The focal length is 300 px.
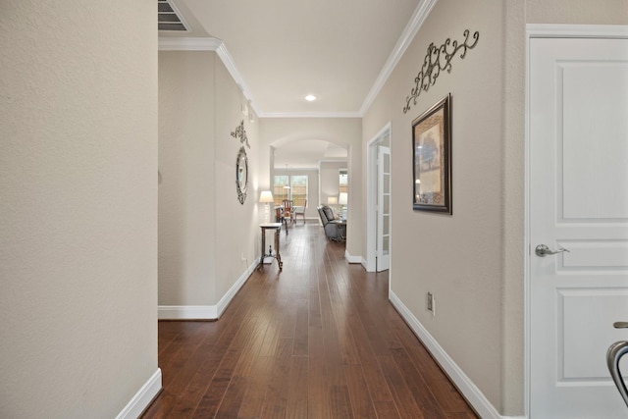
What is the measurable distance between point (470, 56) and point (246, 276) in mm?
3726

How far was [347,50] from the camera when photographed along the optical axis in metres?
3.15

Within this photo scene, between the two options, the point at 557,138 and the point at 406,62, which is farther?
the point at 406,62

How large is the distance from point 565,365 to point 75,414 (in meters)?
2.24

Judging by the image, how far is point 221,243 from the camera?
3219 millimetres

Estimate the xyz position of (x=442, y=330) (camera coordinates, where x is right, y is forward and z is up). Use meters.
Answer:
(0.91, 2.17, -0.86)

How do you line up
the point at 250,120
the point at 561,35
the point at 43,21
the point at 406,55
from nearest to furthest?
1. the point at 43,21
2. the point at 561,35
3. the point at 406,55
4. the point at 250,120

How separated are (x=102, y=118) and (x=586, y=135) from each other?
7.57 feet

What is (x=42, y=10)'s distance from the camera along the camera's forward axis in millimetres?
1056

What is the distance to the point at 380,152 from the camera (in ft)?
15.5

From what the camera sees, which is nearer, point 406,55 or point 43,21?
point 43,21

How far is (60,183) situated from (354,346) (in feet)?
7.19

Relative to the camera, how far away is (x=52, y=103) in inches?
43.0

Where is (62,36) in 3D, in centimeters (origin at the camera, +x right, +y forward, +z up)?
(-94, 114, 65)

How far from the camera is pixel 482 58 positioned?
165 cm

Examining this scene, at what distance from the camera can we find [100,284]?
1355 mm

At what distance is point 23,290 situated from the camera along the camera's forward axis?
38.9 inches

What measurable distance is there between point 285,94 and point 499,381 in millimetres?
4118

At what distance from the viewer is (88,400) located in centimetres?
128

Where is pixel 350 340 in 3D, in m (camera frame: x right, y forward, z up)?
(0.31, 2.55, -1.10)

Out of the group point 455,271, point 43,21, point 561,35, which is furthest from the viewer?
point 455,271

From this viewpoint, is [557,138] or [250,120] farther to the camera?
[250,120]

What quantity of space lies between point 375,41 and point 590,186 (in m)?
2.24
